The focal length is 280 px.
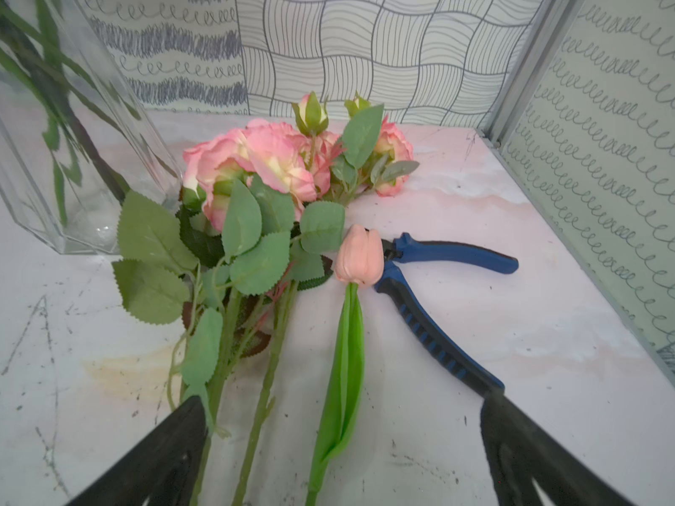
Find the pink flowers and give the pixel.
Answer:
[252,161]

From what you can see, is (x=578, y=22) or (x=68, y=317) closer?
(x=68, y=317)

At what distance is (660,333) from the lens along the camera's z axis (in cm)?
27.3

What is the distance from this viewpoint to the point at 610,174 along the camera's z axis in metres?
0.313

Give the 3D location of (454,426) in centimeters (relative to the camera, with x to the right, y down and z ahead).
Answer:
(7.2, 9.9, 17.5)

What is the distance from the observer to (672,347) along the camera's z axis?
0.869 ft

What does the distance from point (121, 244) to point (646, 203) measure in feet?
1.506

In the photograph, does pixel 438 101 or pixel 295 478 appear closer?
pixel 295 478

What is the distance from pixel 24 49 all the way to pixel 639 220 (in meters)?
0.497

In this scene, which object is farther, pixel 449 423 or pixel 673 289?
pixel 673 289

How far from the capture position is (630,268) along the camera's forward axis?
0.297 m

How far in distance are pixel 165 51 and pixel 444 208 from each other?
15.20 inches

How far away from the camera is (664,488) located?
16.6 centimetres

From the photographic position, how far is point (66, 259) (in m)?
0.218

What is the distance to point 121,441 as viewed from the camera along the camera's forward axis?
0.154 m

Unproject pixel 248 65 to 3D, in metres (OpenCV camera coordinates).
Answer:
(-0.118, -0.232, 0.374)

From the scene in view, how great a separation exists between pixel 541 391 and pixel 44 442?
29.5 cm

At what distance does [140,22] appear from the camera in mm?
330
